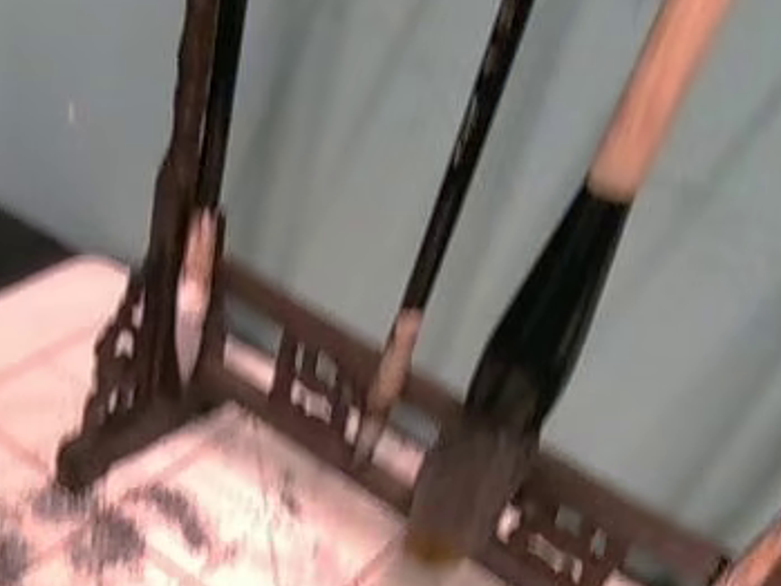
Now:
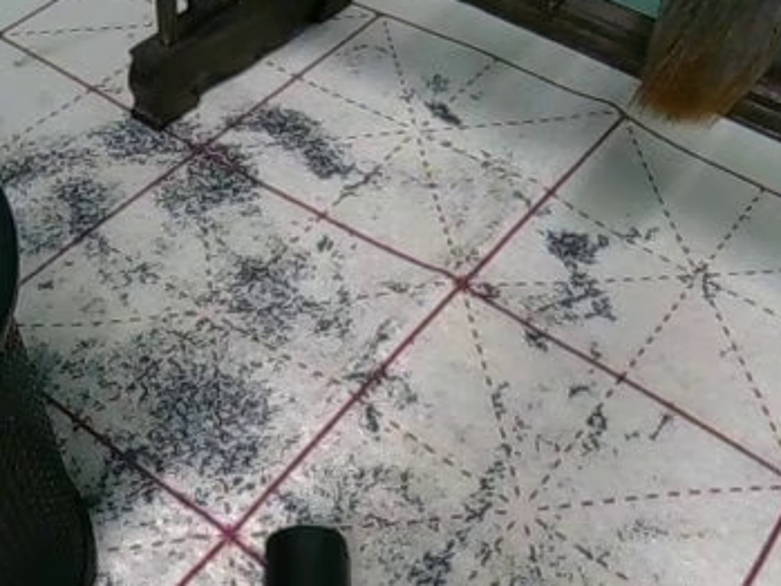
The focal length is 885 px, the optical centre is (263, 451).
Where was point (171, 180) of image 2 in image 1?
[78, 540]
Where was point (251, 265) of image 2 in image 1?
out of view
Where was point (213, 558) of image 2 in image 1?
out of view
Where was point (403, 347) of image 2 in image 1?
out of view
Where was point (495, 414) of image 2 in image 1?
out of view
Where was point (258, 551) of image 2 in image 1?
out of view
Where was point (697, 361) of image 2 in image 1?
out of view
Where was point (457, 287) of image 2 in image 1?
out of view
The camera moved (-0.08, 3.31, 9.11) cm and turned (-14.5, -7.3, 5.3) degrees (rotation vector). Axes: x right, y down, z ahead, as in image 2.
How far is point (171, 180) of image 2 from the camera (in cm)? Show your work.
In image 1: (78, 540)
Lens distortion: small
Corrected for the turn = (78, 540) rotated by (14.5, 7.3, -5.3) degrees = (192, 327)
Disparity in y = 327 − 180 = 147 px
Pixels from centre = 327 − 451 = -124 px
Depth = (focal length × move down − pixels from centre × move ahead) / disparity = (885 × 3.31 − (-124) × 9.11) / 147 = (2929.35 − (-1129.64)) / 147 = 4058.99 / 147 = 27.6 cm
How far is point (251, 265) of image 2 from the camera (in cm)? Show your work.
In image 1: out of view, so can't triangulate
Depth by eye ≈ 25.3 cm
